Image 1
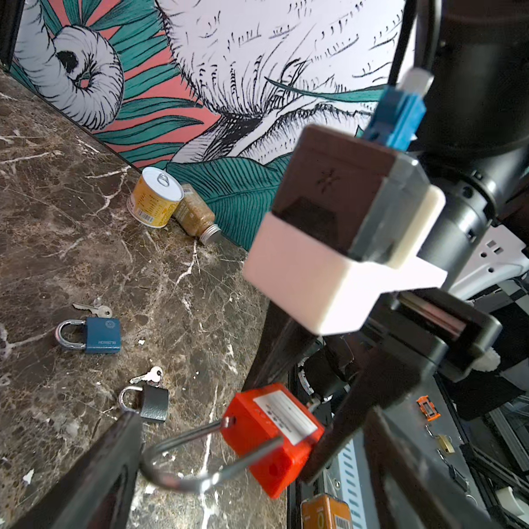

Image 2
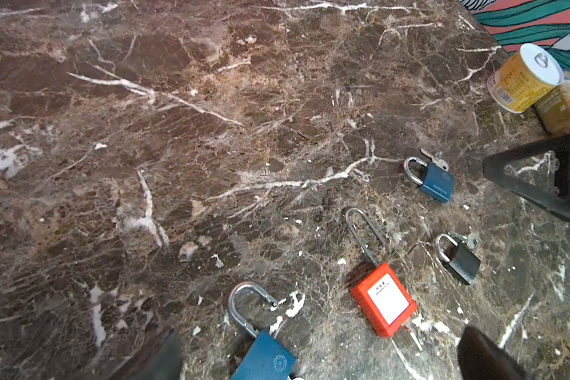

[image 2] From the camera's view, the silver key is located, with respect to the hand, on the right.
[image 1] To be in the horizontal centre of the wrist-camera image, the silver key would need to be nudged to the right.
